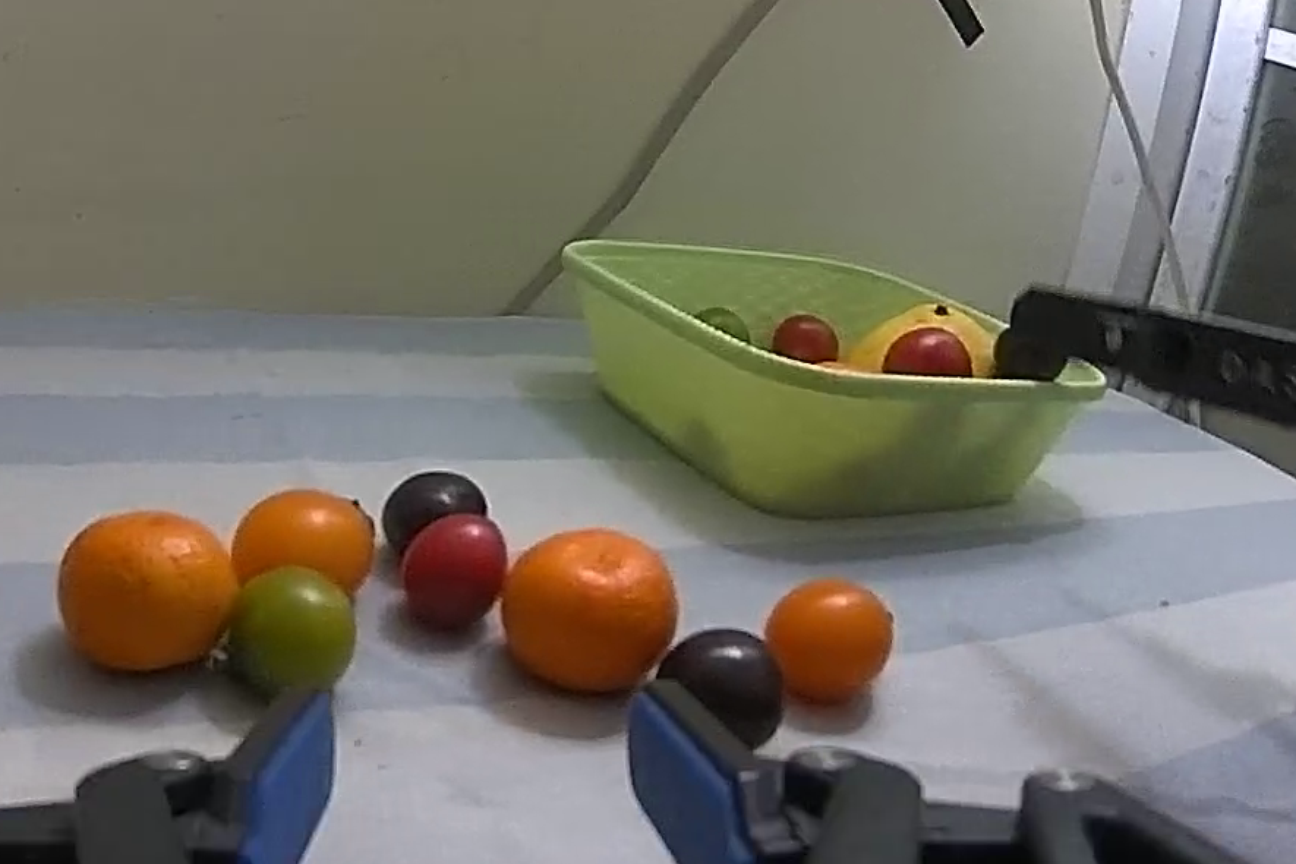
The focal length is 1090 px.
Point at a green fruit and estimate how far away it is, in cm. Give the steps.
Location: (295, 631)
Opposite edges: (224, 641), (354, 621)
Size in the image = sqrt((354 - 224)^2 + (641 - 621)^2) = 132 px
Actual size: about 2.7 cm
Distance from the camera = focal length * actual size / size in the image = 1090 * 2.7 / 132 = 22.3 cm
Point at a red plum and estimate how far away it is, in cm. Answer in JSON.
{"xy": [453, 571], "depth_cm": 24.3}
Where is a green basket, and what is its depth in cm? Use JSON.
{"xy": [853, 453], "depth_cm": 32.4}
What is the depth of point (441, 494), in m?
0.271
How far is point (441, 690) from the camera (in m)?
0.230
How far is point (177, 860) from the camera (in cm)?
8.3
